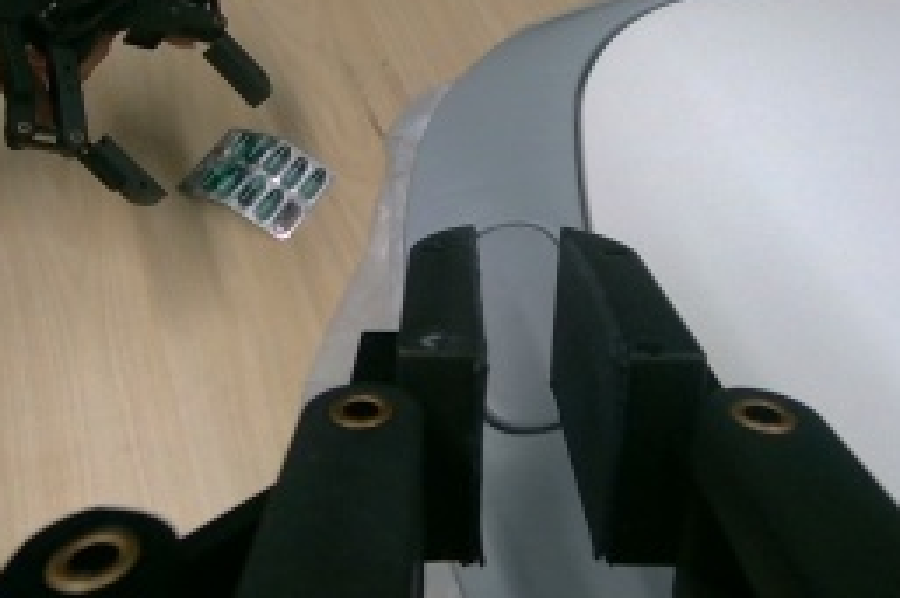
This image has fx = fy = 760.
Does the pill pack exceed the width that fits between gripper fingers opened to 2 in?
Yes.
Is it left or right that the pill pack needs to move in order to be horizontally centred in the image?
right
